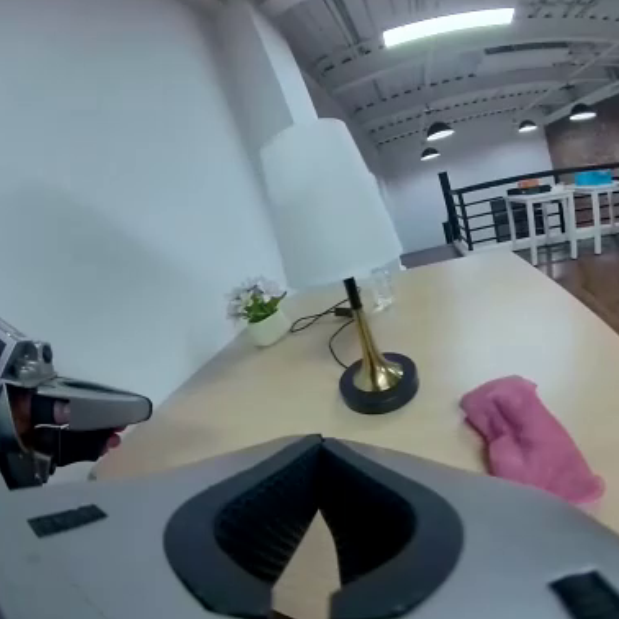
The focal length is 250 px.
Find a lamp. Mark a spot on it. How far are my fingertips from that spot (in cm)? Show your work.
Where the fingertips would meet: at (309, 430), depth ~ 10.7 cm
Lamp: at (334, 230), depth ~ 24.5 cm
Forward = object depth - fingertip depth = 24.5 - 10.7 = 13.8 cm
Right of the fingertips ~ 1.8 cm
Down from the fingertips ~ -14.0 cm
Total distance = sqrt(forward**2 + right**2 + down**2) = sqrt(13.8**2 + 1.8**2 + (-14.0)**2) = 19.7 cm
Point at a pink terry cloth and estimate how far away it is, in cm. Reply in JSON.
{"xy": [534, 451], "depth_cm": 16.5}
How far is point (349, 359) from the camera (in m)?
0.51
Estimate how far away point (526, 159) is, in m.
3.99
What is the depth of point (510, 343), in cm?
36.7
